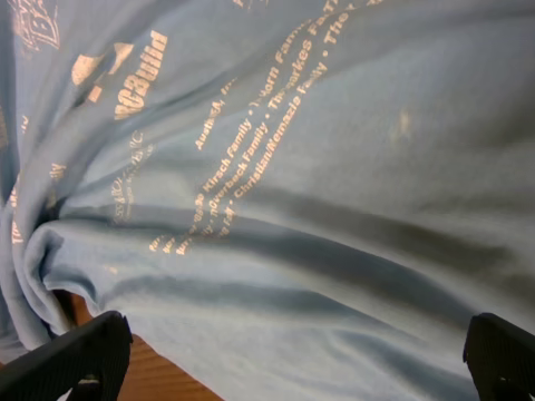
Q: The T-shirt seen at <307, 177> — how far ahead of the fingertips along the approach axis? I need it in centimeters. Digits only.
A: 9.2
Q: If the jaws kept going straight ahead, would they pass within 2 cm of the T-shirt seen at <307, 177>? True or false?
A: true
